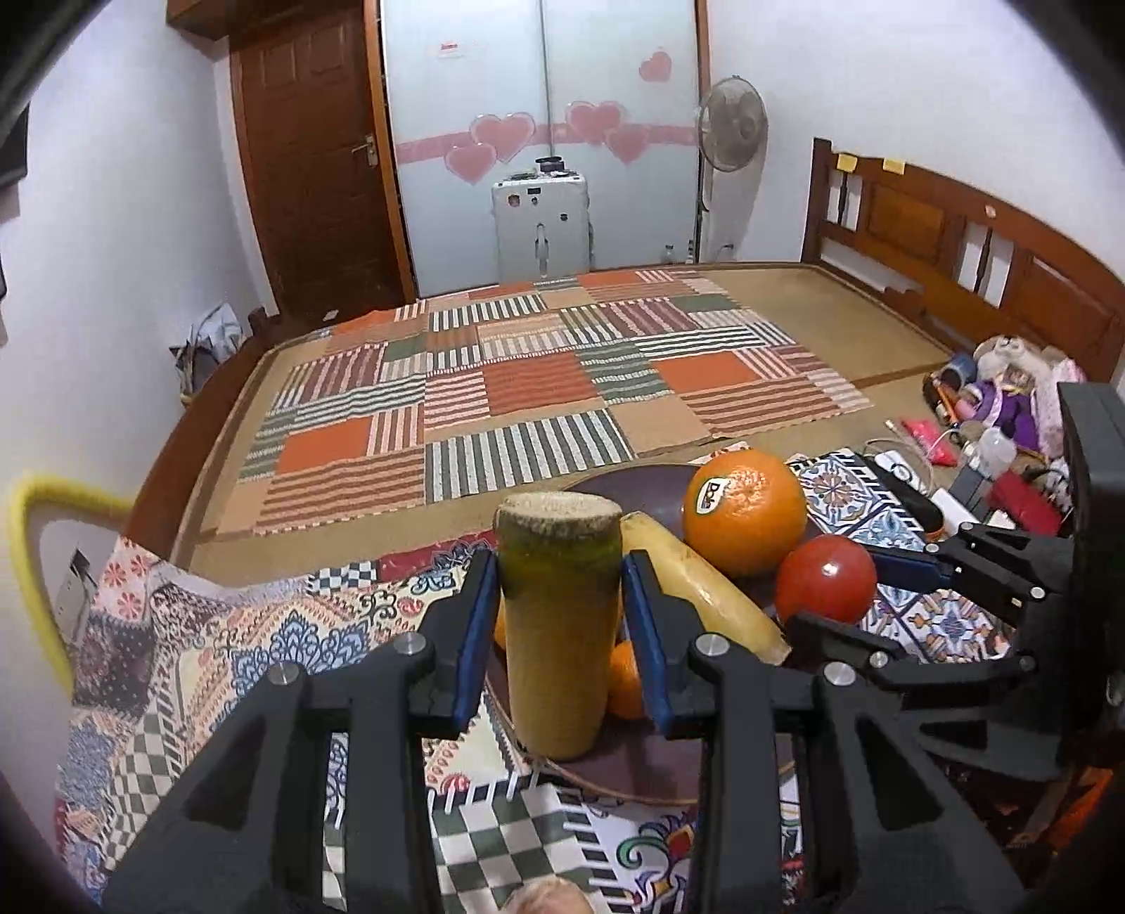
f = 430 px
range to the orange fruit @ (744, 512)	19.0 centimeters.
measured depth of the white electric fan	119.9 centimeters.
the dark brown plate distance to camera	14.6 centimeters.
